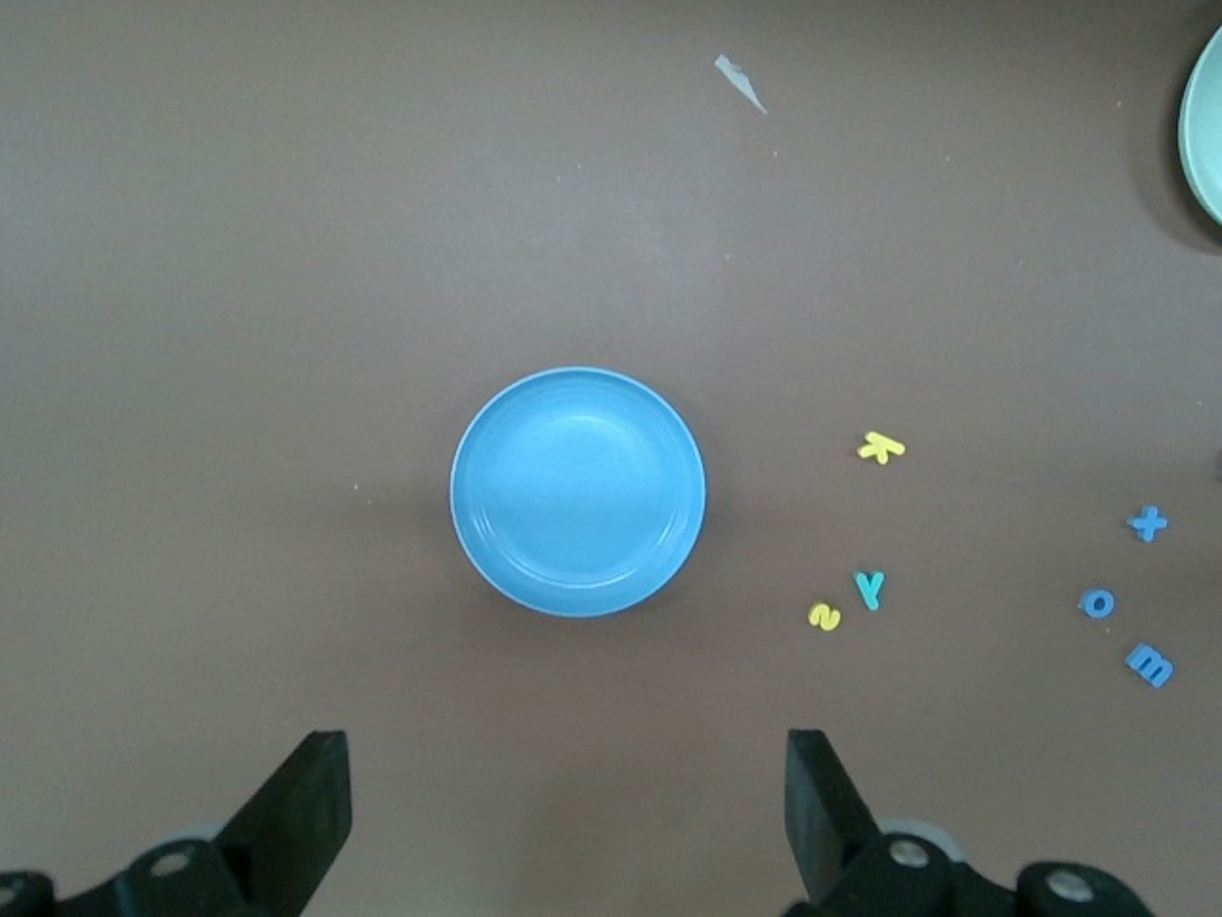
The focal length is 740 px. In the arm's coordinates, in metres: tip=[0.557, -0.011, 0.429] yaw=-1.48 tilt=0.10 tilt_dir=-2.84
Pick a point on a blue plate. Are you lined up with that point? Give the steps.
Blue plate: pixel (579, 472)
Where the gripper would land: (592, 444)
Offset right in the image: about -0.011 m
Offset up in the image: about -0.023 m
Image right, in the arm's axes = (cos(yaw), sin(yaw)) = (cos(-1.48), sin(-1.48)) = (0.091, -0.996)
Image up, in the arm's axes = (-sin(yaw), cos(yaw)) = (0.996, 0.091)
Move = offset right * image right + offset up * image up = -0.011 * (0.091, -0.996) + (-0.023) * (0.996, 0.091) = (-0.024, 0.009) m
Goal = tip + move = (0.557, -0.011) + (-0.024, 0.009) = (0.533, -0.002) m
Length of the move = sqrt((-0.024)^2 + 0.009^2) = 0.026 m
Lined up (within 0.02 m)? 0.026 >= 0.02, so no
